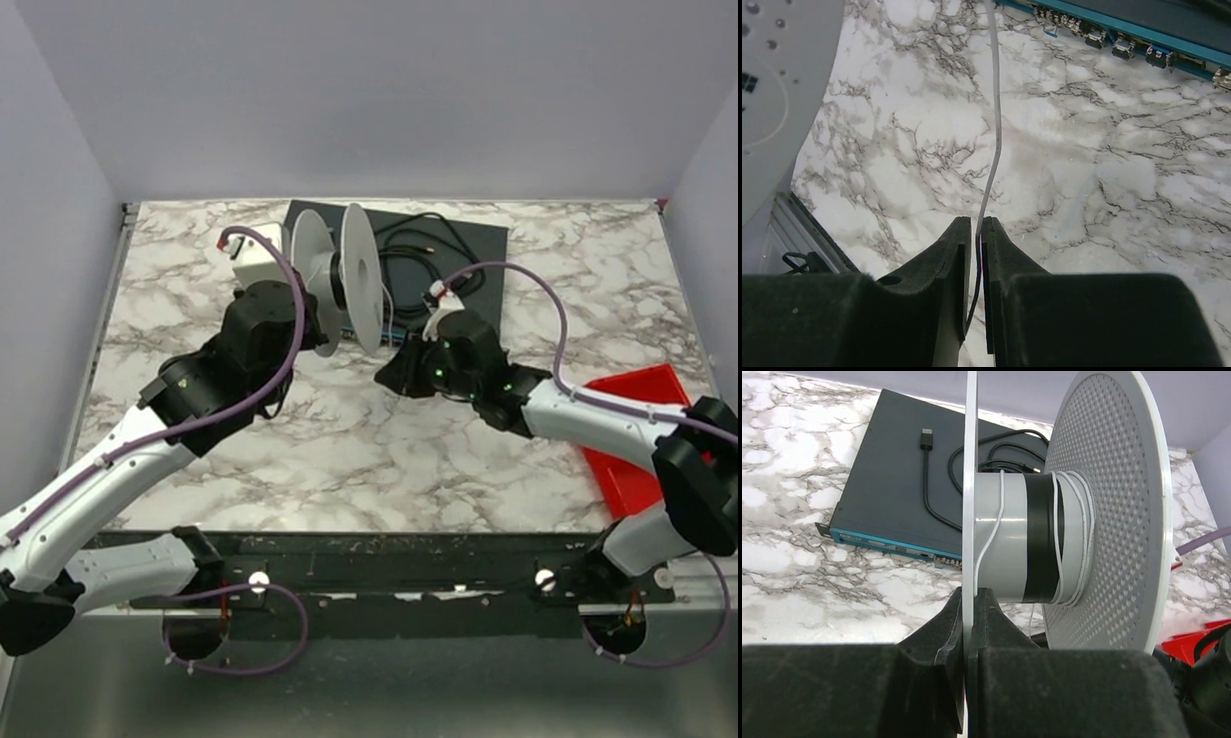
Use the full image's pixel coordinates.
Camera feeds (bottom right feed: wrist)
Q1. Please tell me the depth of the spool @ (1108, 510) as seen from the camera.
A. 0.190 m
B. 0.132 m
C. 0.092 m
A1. B

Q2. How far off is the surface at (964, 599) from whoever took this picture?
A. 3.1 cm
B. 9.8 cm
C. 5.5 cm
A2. B

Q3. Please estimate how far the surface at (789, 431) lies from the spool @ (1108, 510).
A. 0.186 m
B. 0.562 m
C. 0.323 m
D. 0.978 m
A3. B

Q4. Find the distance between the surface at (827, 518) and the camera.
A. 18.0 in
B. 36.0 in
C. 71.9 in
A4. A

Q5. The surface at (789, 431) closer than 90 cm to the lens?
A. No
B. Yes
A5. B

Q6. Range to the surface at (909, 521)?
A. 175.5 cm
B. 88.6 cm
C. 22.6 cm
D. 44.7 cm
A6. D

